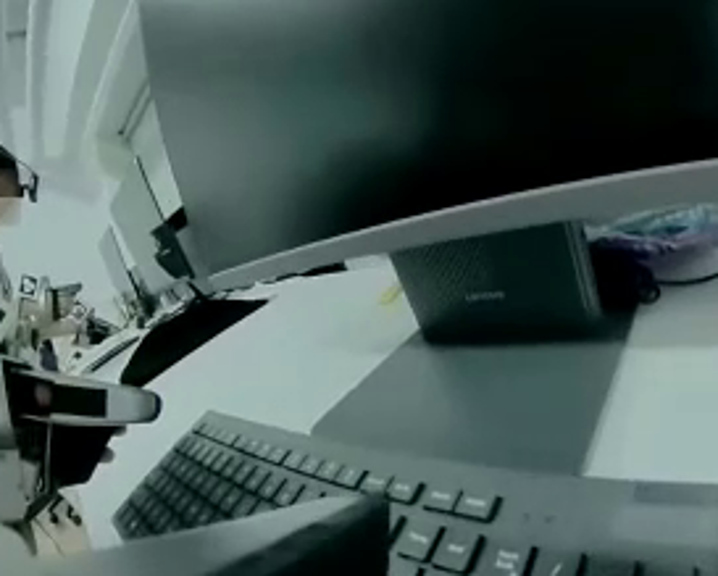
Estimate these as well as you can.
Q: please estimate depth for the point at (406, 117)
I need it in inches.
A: 7.7
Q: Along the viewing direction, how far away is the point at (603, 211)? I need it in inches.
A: 5.5
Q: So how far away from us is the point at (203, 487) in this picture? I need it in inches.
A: 11.4
